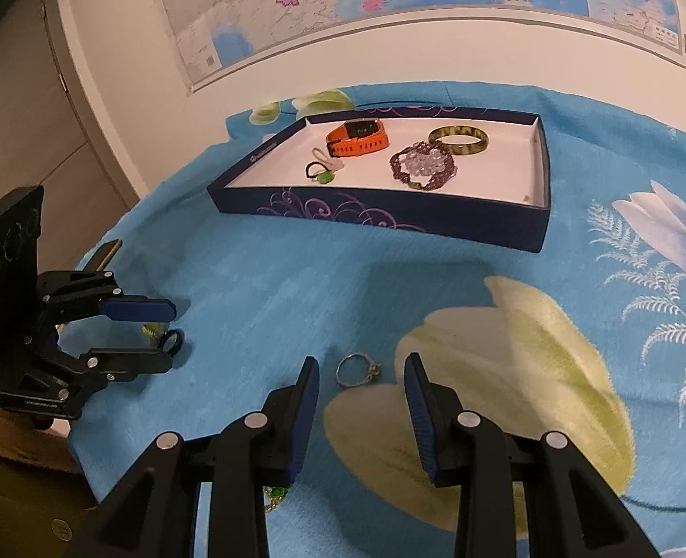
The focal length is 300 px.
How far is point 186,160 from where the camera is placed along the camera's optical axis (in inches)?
31.42

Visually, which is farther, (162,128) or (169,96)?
(162,128)

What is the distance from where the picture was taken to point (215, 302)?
19.7cm

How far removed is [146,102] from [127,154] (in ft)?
1.501

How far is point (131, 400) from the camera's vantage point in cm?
15.5

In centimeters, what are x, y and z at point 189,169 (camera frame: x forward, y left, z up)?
(46.8, 28.1, 20.0)

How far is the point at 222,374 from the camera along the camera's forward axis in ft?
0.501

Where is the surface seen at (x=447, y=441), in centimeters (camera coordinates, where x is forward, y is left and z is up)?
(6.8, -2.8, -4.4)

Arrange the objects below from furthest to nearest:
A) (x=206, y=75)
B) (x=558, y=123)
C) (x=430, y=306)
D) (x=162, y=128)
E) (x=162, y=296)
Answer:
(x=162, y=128), (x=206, y=75), (x=558, y=123), (x=162, y=296), (x=430, y=306)

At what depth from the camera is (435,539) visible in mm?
73

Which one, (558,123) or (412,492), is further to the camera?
(558,123)

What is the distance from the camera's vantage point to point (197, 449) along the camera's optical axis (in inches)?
2.71

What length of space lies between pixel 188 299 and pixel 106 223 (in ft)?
4.137

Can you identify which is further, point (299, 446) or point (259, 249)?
point (259, 249)

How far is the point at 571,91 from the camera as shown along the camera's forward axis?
0.752 ft

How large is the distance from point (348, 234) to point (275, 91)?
0.435 m

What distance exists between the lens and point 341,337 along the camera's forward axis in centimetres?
15.0

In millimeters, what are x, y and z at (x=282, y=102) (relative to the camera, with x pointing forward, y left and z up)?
(466, 112, 317)

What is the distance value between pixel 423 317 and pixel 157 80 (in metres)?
0.922

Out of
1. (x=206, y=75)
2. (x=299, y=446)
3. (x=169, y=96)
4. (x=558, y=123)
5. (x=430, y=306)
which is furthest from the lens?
(x=169, y=96)

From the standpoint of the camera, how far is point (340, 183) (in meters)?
0.258

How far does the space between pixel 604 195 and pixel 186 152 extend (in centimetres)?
96.2

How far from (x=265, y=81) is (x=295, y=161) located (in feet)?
0.935
